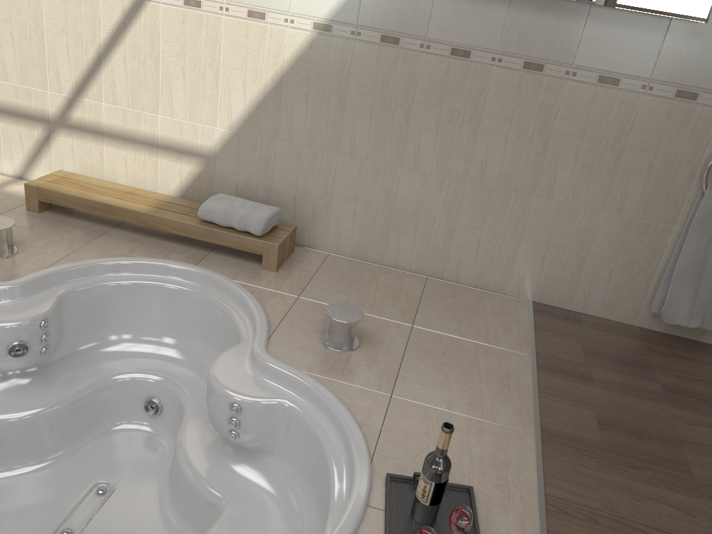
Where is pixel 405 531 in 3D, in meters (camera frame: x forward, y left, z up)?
(1.59, -0.13, -0.68)

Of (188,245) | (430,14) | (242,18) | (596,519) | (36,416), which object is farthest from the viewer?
(188,245)

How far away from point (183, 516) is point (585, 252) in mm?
2007

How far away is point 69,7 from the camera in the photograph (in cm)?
289

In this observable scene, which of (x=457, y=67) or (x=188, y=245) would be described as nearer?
(x=457, y=67)

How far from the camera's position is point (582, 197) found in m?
2.69

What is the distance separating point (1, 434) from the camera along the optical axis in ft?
7.57

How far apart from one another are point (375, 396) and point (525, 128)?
4.39ft

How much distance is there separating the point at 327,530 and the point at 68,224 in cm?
198

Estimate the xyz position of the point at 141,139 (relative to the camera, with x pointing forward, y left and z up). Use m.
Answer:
(3.07, 1.07, 0.64)

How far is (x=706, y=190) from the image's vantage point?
8.24 feet

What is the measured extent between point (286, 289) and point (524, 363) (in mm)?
1034

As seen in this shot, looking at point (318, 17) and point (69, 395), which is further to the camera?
point (318, 17)

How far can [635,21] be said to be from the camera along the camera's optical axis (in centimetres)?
239

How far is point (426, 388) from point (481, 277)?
3.04 ft

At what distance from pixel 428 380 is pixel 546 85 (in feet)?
4.31

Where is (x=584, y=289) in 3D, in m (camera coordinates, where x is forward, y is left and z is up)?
(2.86, -1.06, -0.10)

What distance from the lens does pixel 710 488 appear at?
1.94 m

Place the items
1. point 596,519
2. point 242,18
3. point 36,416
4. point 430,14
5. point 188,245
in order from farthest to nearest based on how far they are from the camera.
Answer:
point 188,245 > point 242,18 > point 430,14 > point 36,416 > point 596,519

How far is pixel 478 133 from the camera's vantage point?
8.83 feet

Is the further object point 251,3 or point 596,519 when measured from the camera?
point 251,3

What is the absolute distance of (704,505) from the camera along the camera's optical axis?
6.13 feet

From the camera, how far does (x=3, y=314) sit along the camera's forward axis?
2.27 m
